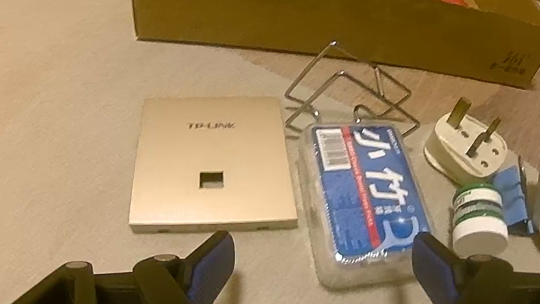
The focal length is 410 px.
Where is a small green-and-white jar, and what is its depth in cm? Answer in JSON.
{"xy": [478, 220], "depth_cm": 19.8}
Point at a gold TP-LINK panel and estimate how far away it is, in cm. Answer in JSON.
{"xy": [212, 168], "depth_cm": 21.0}
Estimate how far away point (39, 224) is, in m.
0.174
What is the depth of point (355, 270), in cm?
17.7
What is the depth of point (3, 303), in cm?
14.1
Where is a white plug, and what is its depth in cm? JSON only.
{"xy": [466, 147], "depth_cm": 24.4}
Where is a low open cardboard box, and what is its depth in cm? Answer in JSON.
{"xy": [336, 13], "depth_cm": 27.3}
